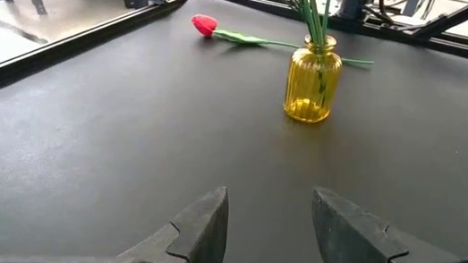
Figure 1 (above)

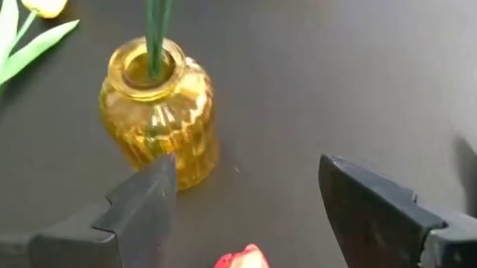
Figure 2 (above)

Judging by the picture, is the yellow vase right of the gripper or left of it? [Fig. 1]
Right.
